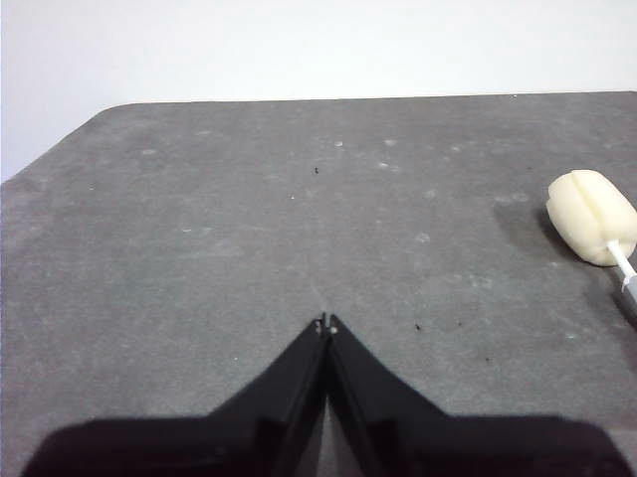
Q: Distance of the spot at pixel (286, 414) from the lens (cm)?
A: Somewhere near 7.9 centimeters.
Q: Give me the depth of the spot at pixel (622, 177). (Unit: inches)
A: Roughly 18.6 inches from the viewpoint.
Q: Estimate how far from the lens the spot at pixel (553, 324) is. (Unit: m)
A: It's about 0.293 meters away.
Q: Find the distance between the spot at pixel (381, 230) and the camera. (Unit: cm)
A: 39.6 centimeters or so.
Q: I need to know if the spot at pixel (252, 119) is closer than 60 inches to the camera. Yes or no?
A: yes
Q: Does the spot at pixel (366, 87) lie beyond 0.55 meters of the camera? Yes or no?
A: yes
